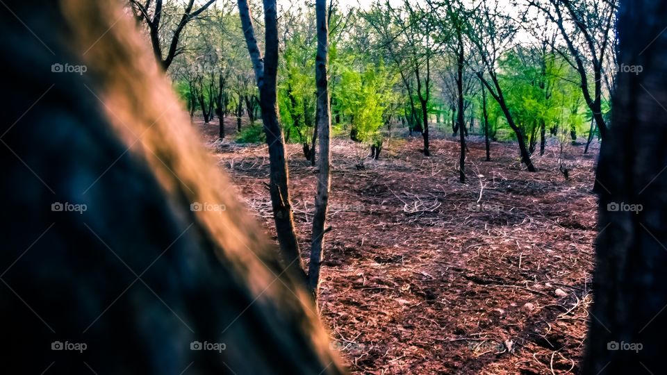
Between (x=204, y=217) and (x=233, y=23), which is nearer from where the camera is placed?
(x=204, y=217)

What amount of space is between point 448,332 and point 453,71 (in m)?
37.1

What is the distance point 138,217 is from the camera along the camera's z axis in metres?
0.28

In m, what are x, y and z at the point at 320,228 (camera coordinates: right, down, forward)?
(-0.14, 0.45, 4.39)

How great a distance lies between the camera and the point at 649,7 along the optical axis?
80cm

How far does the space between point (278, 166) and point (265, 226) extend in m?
4.35

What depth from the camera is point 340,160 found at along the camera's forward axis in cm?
1709

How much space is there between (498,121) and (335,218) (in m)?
31.2

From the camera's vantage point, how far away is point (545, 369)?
13.5 feet

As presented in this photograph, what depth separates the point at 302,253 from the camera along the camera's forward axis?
7055 millimetres

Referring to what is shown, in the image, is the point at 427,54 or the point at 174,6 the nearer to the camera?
the point at 427,54

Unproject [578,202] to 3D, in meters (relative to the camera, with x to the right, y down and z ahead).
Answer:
(6.46, 0.39, 10.66)

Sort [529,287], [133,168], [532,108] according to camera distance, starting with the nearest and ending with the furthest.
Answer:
[133,168] < [529,287] < [532,108]

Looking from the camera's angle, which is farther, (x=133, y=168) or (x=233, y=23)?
(x=233, y=23)

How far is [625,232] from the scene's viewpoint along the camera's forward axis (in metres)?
0.84

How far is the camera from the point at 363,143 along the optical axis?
58.2ft

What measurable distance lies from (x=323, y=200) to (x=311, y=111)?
1304 centimetres

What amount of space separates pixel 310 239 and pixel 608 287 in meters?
6.99

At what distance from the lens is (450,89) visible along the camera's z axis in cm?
3581

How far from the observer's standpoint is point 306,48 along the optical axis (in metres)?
16.7

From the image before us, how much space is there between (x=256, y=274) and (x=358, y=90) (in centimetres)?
1738

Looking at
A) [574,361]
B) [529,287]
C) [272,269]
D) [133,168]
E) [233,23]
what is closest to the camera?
[133,168]

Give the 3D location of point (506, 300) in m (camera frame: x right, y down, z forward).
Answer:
(2.34, 1.52, 5.45)
